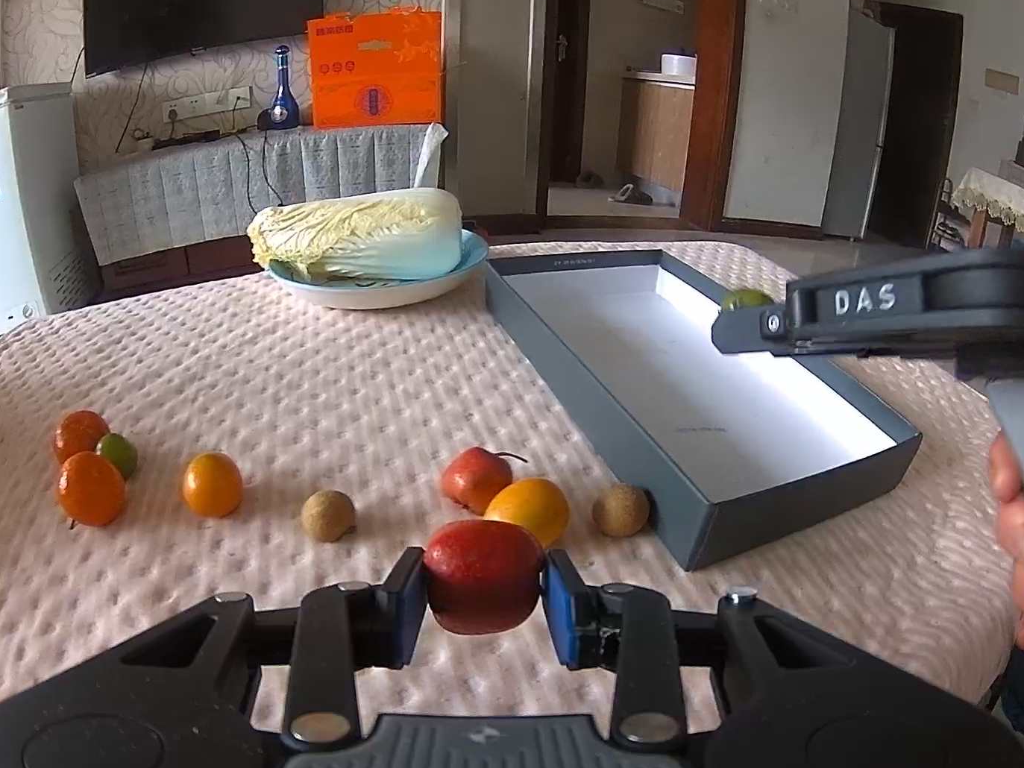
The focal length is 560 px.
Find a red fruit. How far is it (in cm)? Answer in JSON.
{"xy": [482, 587], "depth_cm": 13.7}
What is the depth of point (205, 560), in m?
0.234
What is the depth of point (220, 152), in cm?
143.6
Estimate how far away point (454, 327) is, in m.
0.434
